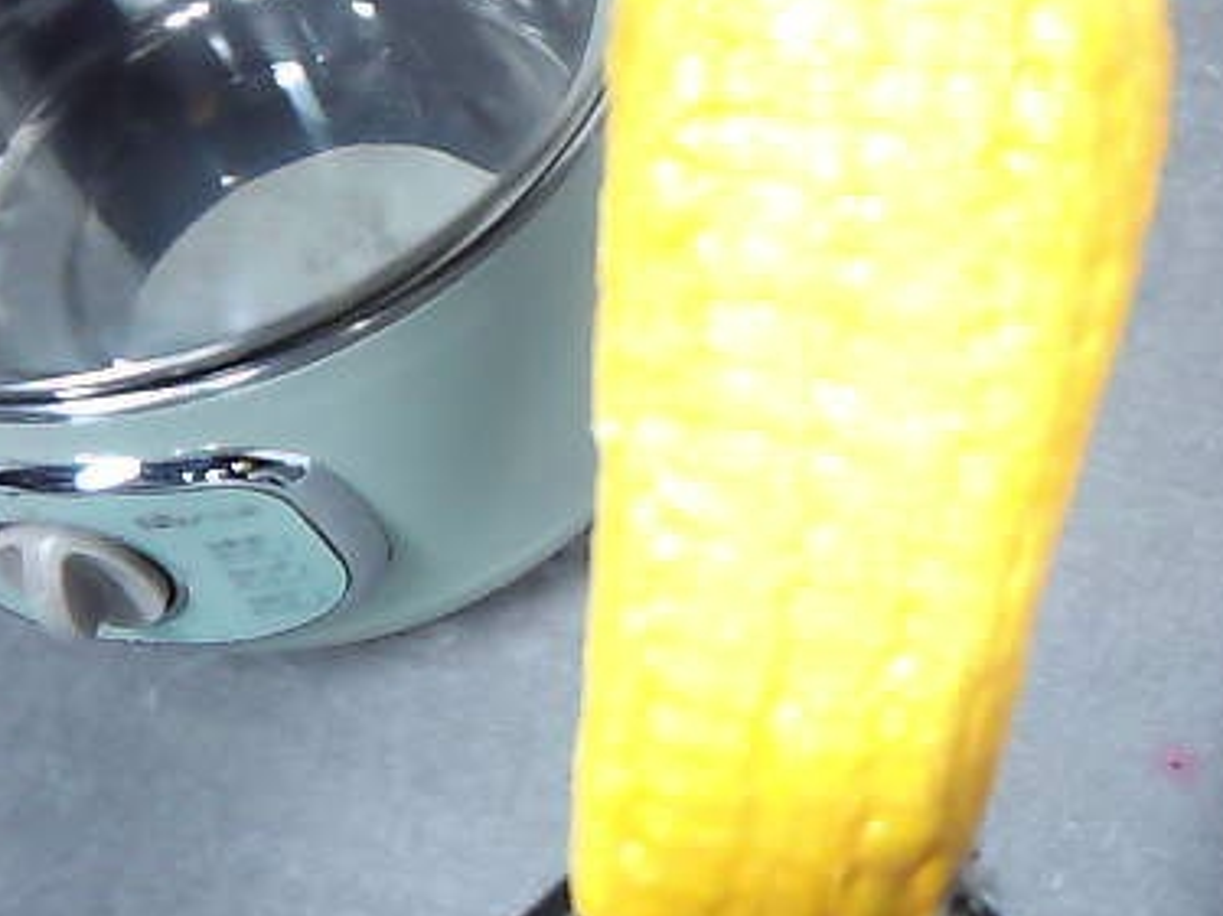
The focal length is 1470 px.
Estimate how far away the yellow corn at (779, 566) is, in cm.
10.9
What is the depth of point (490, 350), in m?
0.314
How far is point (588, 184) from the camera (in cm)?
31.2
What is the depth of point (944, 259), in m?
0.098
